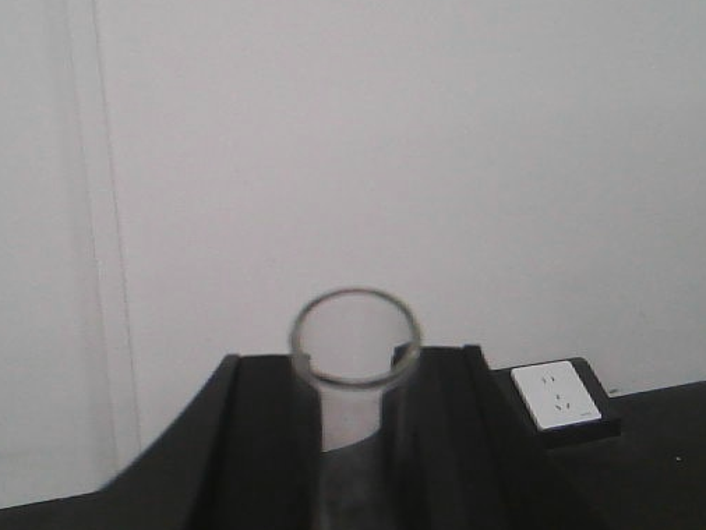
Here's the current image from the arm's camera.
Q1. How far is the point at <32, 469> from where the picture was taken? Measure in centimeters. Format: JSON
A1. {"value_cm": 74.0}

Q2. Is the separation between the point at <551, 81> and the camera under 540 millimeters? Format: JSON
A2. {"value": false}

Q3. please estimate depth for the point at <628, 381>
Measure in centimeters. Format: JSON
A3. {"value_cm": 96.3}

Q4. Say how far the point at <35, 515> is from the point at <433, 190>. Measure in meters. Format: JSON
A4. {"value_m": 0.552}

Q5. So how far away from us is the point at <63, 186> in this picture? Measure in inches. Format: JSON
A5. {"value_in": 26.7}

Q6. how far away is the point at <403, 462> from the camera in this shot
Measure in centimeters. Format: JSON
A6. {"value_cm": 9.6}

